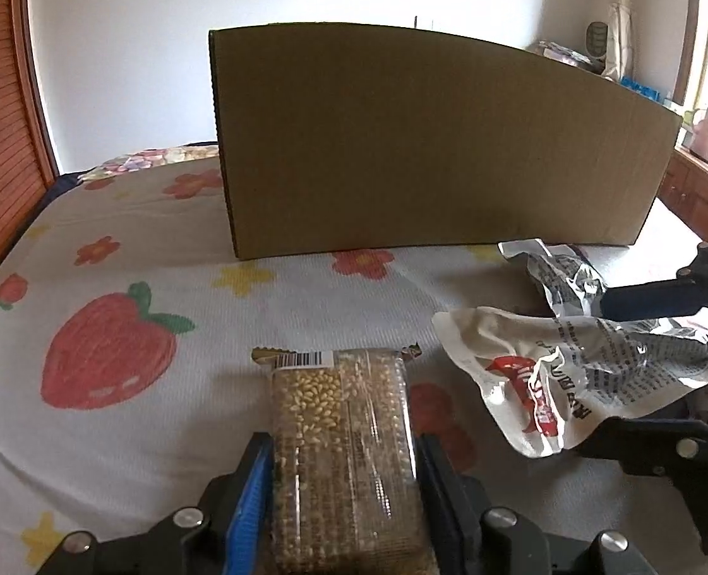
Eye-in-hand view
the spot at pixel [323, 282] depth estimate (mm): 193
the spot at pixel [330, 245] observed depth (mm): 211
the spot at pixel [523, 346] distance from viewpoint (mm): 137
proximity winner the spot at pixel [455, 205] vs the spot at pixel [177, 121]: spot at pixel [455, 205]
